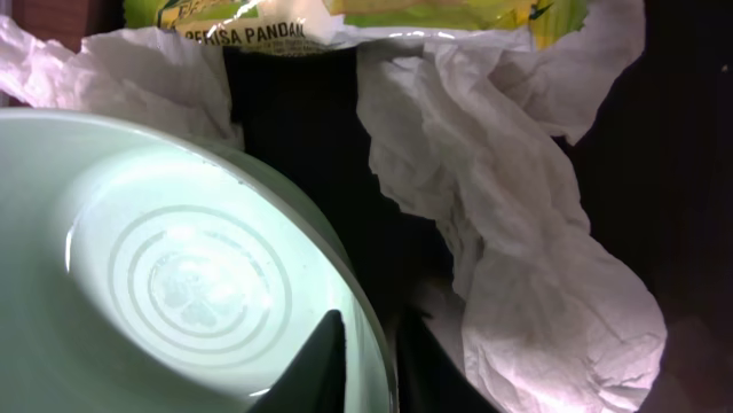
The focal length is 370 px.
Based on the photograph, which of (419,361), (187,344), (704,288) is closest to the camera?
(419,361)

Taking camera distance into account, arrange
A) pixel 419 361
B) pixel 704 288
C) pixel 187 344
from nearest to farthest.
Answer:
pixel 419 361
pixel 704 288
pixel 187 344

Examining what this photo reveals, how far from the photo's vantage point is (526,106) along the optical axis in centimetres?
9.2

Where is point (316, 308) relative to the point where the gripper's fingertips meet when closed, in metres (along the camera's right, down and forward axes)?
(-0.014, -0.004, 0.017)

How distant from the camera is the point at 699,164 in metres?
0.092

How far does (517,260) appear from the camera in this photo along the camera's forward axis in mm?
97

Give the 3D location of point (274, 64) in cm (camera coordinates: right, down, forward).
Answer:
(-2.8, -4.4, 11.6)

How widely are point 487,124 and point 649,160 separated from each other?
4.5 cm

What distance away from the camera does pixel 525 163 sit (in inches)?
3.55

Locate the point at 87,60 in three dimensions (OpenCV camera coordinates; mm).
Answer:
(-69, -36, 92)

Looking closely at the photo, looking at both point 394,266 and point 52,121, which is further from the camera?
point 394,266

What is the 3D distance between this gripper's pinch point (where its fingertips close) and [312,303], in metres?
0.023

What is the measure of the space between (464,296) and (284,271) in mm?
52

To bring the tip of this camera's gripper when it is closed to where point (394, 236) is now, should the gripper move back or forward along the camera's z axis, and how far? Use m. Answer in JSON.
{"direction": "forward", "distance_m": 0.018}

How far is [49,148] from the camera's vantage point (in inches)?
3.42

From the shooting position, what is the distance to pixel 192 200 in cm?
10.4

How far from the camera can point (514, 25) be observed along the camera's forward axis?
0.072m

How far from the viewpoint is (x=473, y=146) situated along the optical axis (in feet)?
0.290

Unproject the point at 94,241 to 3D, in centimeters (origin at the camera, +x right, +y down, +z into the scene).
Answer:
(-8.1, 1.1, 11.1)

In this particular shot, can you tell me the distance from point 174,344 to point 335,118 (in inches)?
3.54

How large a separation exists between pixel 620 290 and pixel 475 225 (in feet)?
0.130

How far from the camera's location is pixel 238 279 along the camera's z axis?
0.112 metres

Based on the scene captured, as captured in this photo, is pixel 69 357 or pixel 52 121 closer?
pixel 52 121

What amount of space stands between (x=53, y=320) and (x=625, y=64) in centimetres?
17.4

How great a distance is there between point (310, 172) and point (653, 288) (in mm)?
101

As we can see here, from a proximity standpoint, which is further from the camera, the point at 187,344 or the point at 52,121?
the point at 187,344

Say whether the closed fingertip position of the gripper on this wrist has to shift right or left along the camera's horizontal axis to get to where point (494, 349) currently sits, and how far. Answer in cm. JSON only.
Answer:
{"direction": "right", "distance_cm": 3.6}
